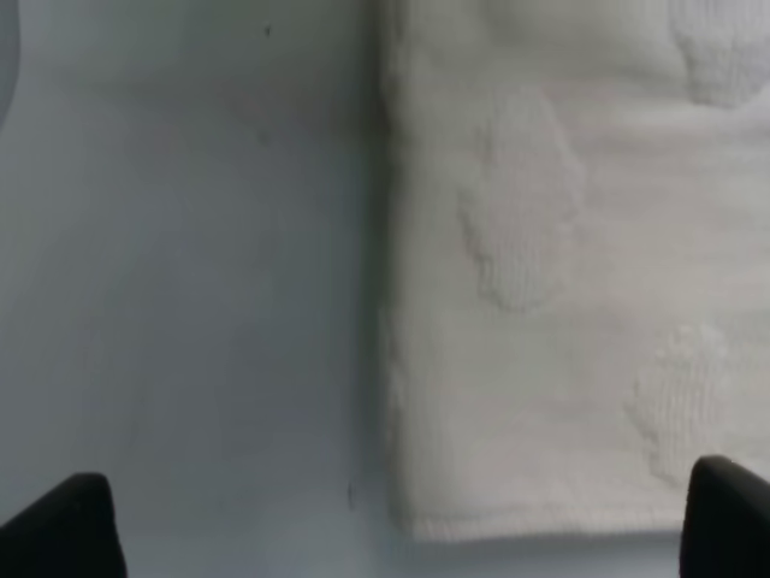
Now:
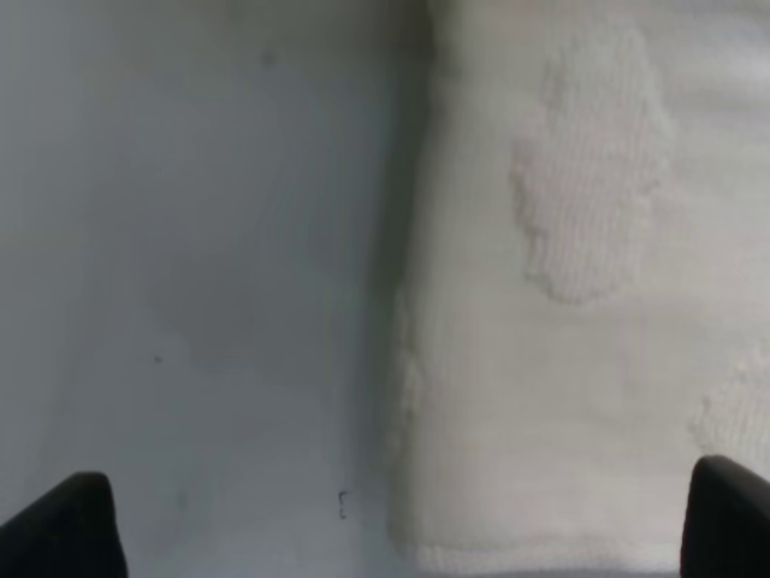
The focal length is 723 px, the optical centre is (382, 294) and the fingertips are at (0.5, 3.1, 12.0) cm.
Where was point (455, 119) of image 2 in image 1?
[411, 176]
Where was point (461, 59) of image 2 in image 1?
[411, 131]
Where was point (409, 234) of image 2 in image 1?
[386, 266]
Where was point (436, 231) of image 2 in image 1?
[405, 263]
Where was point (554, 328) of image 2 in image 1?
[504, 332]
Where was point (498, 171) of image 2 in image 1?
[449, 213]
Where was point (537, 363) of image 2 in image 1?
[494, 362]
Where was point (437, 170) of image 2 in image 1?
[402, 216]
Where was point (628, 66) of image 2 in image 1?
[540, 125]
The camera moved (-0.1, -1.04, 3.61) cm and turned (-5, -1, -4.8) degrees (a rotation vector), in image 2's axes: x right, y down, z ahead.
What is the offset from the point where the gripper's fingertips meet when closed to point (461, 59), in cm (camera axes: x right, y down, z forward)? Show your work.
Same point in image 1: (411, 131)
Lens distortion: small
With the camera's turn undone = (411, 131) rotated by (5, 1, 4.8) degrees = (441, 67)
Parallax in x = 441 - 461 = -20 px
Pixels from centre = 441 - 382 = 59 px
Depth = (focal length × move right - pixels from centre × move ahead) / parallax = (723 × (-0.1) - 59 × 3.61) / (-20) = (-72.3 - 212.99) / (-20) = -285.29 / (-20) = 14.3 cm
Right of the camera = (x - centre x) × depth / focal length = (461 - 382) × 14.3 / 723 = 1.6 cm
Down from the camera = (y - centre y) × depth / focal length = (59 - 294) × 14.3 / 723 = -4.6 cm
From the fingertips = (right, down, depth) - fingertips = (1.6, -4.6, 14.3) - (0.5, 3.1, 12.0) = (1.1, -7.7, 2.3) cm
Is that point where the fingertips would close? no
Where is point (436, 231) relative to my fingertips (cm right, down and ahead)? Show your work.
Same point in image 1: (405, 263)
Lens distortion: small
With the camera's turn undone = (405, 263) rotated by (5, 1, 4.8) degrees = (423, 202)
Parallax in y = 202 - 231 = -29 px
Pixels from centre = 202 - 294 = -92 px
Depth = (focal length × move down - pixels from centre × move ahead) / parallax = (723 × (-1.04) - (-92) × 3.61) / (-29) = (-751.92 - (-332.12)) / (-29) = -419.8 / (-29) = 14.5 cm
Right of the camera = (x - centre x) × depth / focal length = (436 - 382) × 14.5 / 723 = 1.1 cm
Down from the camera = (y - centre y) × depth / focal length = (231 - 294) × 14.5 / 723 = -1.3 cm
From the fingertips = (right, down, depth) - fingertips = (1.1, -1.3, 14.5) - (0.5, 3.1, 12.0) = (0.6, -4.4, 2.5) cm
Is that point where the fingertips would close? no
